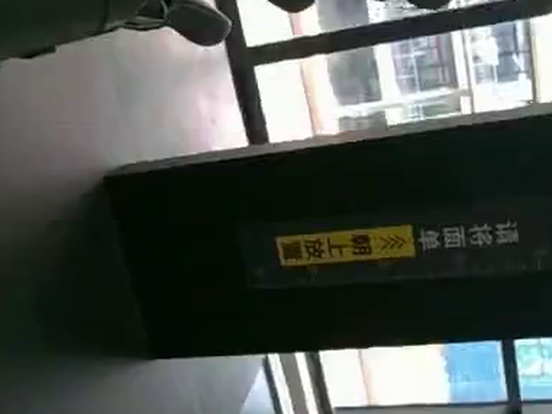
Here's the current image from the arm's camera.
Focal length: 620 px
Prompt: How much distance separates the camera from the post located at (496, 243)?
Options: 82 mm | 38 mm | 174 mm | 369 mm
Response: 369 mm

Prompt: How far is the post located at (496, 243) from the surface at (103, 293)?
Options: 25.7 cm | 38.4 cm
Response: 25.7 cm

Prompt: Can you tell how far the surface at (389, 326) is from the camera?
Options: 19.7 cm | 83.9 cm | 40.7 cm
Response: 40.7 cm

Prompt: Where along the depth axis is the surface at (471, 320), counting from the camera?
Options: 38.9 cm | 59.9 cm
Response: 38.9 cm

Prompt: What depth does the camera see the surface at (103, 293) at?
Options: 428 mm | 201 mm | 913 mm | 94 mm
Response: 428 mm

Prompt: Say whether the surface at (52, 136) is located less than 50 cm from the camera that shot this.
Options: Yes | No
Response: Yes

